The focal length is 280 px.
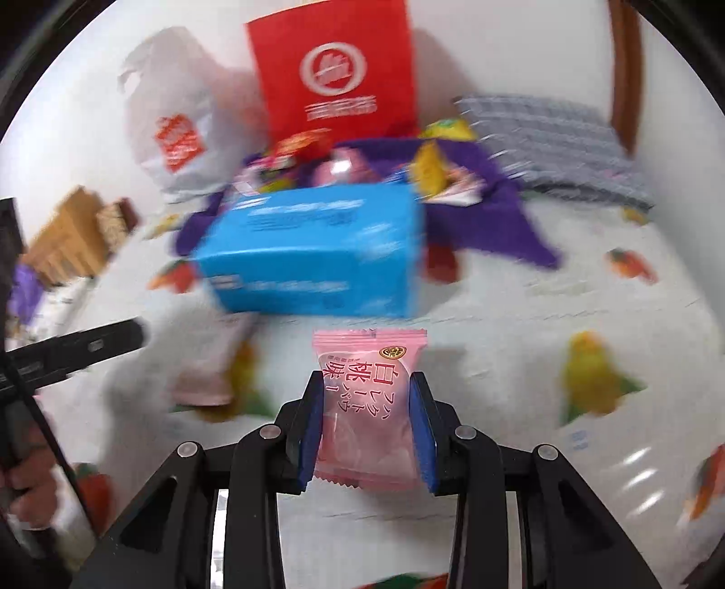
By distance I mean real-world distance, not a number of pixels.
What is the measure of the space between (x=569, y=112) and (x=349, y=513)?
63.6 cm

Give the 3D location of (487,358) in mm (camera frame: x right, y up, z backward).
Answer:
(74, -31, -161)

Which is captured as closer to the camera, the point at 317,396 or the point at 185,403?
the point at 317,396

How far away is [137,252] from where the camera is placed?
1.014ft

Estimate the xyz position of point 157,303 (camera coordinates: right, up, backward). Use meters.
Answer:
(-0.215, 0.005, -0.225)

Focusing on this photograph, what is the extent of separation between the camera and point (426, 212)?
218 millimetres

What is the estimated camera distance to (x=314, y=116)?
339 mm

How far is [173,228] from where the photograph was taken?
1.082ft

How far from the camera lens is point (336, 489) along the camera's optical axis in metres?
0.118

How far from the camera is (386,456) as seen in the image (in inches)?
3.88

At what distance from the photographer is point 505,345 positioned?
0.165m

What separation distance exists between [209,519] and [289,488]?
27 mm

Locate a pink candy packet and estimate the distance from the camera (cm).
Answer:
(369, 385), 11.3 cm

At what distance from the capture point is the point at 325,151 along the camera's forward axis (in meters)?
0.247

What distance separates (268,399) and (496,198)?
262 millimetres

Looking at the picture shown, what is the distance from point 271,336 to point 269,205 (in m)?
0.098

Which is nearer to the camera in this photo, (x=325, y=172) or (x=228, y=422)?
(x=228, y=422)

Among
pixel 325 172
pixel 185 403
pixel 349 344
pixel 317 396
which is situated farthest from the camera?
pixel 325 172
